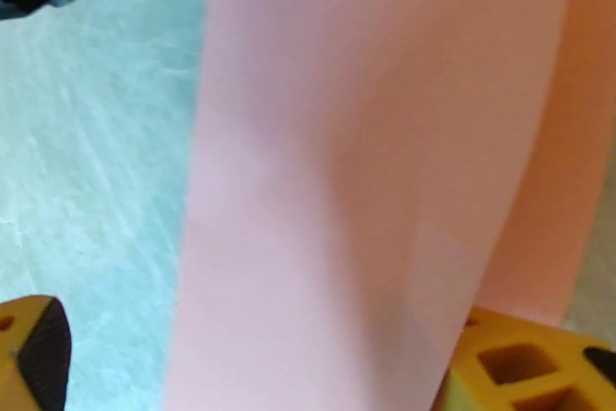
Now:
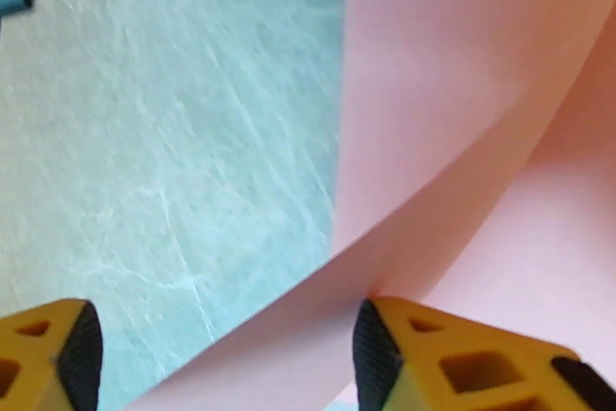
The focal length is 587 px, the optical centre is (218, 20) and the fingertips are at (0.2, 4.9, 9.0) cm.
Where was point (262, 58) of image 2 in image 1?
[114, 109]
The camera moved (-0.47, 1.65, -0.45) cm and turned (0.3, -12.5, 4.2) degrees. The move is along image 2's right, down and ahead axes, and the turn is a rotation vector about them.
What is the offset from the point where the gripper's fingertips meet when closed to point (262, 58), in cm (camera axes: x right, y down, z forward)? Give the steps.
Match in image 1: (114, 109)
Lens distortion: small
Corrected for the turn = (114, 109) rotated by (-0.3, 12.5, -4.2) degrees = (250, 114)
Parallax in y = 114 - 58 = 56 px
Pixels from centre = 114 - 20 = 94 px
Depth = (focal length * move down - pixels from centre * move ahead) / parallax = (587 * 1.65 - 94 * (-0.45)) / 56 = (968.55 - (-42.3)) / 56 = 1010.85 / 56 = 18.1 cm
Right of the camera = (x - centre x) * depth / focal length = (262 - 218) * 18.1 / 587 = 1.4 cm
Down from the camera = (y - centre y) * depth / focal length = (58 - 20) * 18.1 / 587 = 1.2 cm
Offset = (right, down, depth) - fingertips = (1.4, 1.2, 18.1) - (0.2, 4.9, 9.0) = (1.2, -3.7, 9.1) cm
Between the fingers? no
